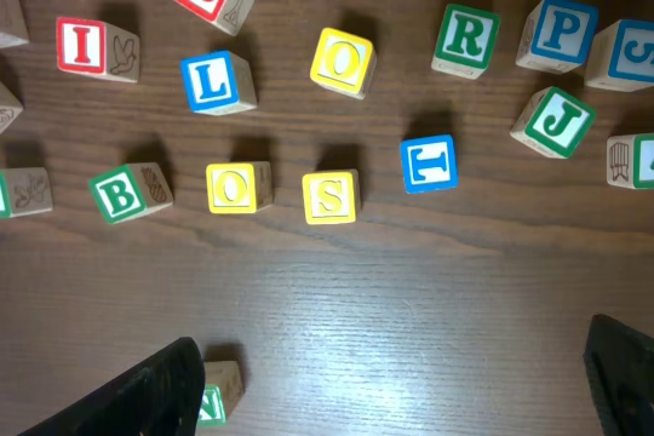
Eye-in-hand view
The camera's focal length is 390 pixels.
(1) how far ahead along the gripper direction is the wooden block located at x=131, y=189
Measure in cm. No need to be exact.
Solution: 15 cm.
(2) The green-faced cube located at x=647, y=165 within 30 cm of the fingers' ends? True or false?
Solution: True.
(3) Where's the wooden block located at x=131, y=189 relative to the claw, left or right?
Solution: Left.
